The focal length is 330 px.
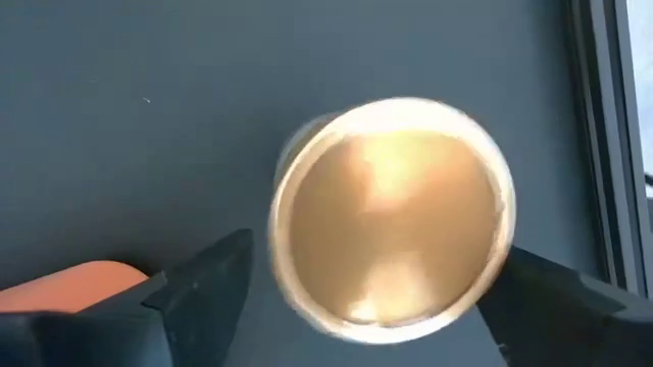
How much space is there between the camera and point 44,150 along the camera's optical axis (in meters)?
0.164

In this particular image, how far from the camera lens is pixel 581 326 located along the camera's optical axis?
0.200ft

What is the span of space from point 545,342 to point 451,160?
44mm

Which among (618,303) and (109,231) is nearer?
(618,303)

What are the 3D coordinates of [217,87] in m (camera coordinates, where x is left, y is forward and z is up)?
(0.056, 0.167, 0.050)

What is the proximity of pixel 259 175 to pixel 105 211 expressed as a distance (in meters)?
0.084

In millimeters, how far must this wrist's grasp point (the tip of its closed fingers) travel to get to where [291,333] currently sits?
124

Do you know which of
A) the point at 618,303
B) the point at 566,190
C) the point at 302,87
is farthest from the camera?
the point at 566,190

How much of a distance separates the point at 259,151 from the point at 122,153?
0.070 metres

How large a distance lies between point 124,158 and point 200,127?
0.138 feet

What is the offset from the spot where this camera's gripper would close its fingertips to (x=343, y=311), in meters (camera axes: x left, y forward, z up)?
(0.007, -0.029, -0.012)

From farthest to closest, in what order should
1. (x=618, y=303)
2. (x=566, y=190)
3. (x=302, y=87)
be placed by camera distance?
1. (x=566, y=190)
2. (x=302, y=87)
3. (x=618, y=303)

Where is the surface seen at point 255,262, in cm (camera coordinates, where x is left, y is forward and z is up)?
(4.2, 19.0, -4.5)

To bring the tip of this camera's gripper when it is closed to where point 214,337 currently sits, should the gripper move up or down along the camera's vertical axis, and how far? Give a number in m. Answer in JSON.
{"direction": "down", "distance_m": 0.018}

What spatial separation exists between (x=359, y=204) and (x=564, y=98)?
0.179 m

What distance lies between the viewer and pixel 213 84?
0.546 ft

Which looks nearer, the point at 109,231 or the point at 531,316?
the point at 531,316

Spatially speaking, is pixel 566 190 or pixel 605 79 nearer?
pixel 605 79

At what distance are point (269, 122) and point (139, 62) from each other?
6.9cm

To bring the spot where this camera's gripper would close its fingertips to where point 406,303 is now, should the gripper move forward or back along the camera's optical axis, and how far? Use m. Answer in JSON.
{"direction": "back", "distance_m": 0.027}

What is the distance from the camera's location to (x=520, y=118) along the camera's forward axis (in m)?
0.190

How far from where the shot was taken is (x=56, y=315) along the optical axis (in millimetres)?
37

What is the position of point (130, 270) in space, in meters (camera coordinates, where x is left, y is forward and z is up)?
(0.099, 0.164, -0.043)

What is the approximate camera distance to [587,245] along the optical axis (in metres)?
0.214

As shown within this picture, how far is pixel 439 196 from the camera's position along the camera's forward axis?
0.265ft

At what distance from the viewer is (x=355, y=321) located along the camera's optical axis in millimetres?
81

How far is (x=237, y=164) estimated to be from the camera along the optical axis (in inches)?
6.96
